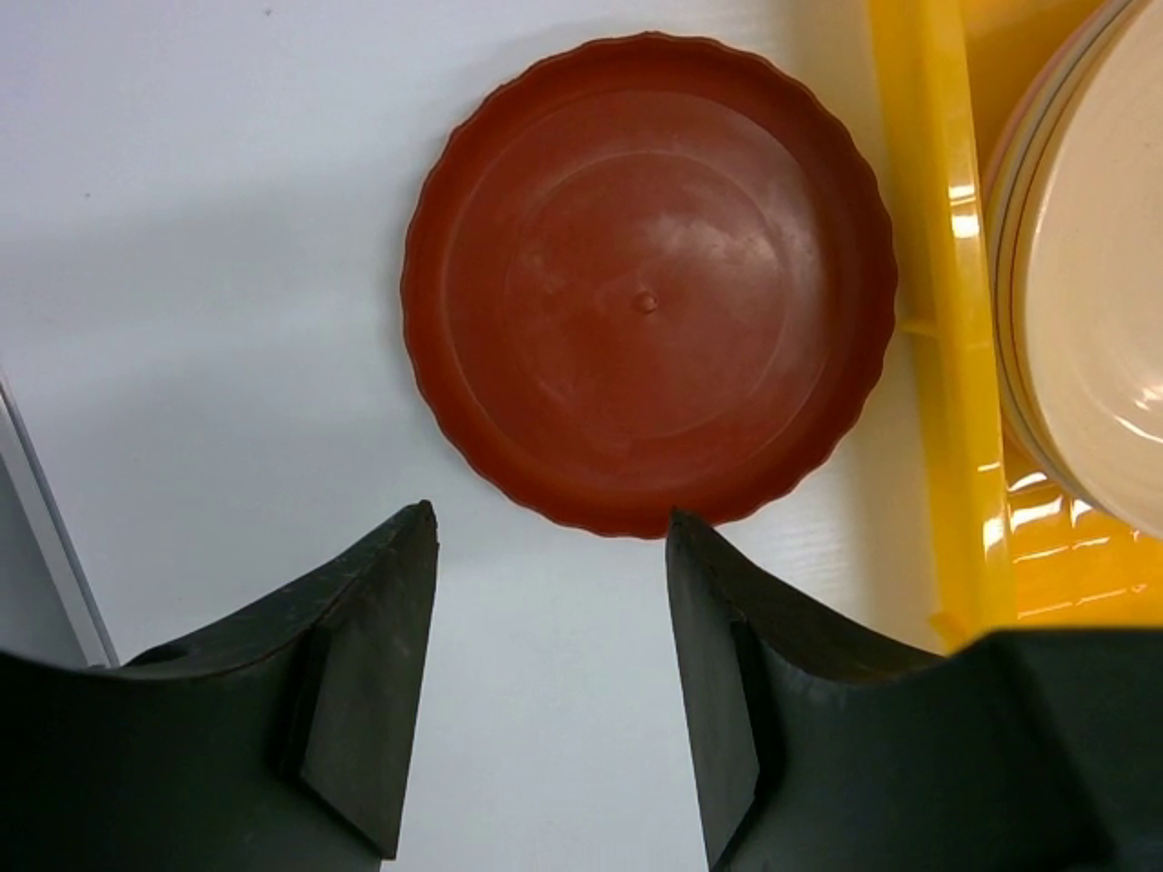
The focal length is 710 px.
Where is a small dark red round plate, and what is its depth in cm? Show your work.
Pixel: (651, 267)
Opposite edges: (405, 337), (889, 230)
Size in pixels = sqrt((889 - 405)**2 + (337 - 230)**2) = 496 px
Real size ~ 17.4 cm
Depth = focal length * real size / size in pixels = 710 * 17.4 / 496 = 24.9 cm
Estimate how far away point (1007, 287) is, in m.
0.21
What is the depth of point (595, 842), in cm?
32.4
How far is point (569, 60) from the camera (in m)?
0.23
